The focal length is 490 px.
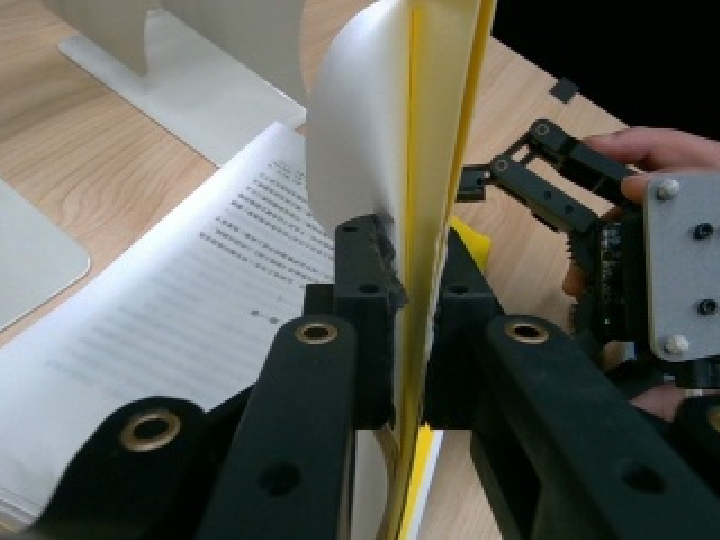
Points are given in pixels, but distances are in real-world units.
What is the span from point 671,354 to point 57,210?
253 mm

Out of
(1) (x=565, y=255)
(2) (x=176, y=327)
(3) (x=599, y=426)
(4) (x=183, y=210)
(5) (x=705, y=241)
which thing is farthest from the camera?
(1) (x=565, y=255)

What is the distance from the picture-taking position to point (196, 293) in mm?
224

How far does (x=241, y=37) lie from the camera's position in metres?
0.317

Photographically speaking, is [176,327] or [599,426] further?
[176,327]

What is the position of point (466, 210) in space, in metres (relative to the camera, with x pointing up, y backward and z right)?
(0.039, -0.322, 0.070)

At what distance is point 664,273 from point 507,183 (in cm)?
8.5

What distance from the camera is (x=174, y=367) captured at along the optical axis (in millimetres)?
202

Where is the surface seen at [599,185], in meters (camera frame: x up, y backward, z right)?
(0.036, -0.207, 0.102)

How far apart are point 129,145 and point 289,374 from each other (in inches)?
9.39

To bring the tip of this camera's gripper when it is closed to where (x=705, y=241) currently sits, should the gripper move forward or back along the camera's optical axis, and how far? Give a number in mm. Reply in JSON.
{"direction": "forward", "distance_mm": 35}

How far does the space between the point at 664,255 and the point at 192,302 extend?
18.5 centimetres

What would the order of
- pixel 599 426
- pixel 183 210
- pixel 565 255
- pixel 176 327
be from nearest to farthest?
pixel 599 426 → pixel 176 327 → pixel 183 210 → pixel 565 255

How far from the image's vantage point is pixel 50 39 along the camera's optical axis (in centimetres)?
28.6

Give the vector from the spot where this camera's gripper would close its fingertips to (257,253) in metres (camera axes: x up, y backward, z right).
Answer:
(0.004, -0.141, -0.056)

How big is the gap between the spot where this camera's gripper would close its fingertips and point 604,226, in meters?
0.127

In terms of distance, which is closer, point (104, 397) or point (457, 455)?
point (104, 397)

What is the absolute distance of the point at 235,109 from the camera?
0.303 meters

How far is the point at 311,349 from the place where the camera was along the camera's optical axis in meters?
0.073

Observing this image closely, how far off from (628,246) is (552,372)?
0.450 ft

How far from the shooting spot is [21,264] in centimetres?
20.4

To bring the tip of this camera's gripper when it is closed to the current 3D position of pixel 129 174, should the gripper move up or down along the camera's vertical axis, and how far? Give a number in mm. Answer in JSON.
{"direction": "up", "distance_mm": 45}

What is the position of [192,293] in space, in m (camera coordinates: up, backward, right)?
(-0.011, -0.224, -0.077)

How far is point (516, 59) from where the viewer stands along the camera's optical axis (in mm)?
471

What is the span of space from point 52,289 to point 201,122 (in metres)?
0.131

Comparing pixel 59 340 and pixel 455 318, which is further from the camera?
pixel 59 340

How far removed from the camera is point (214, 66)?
31.9 cm
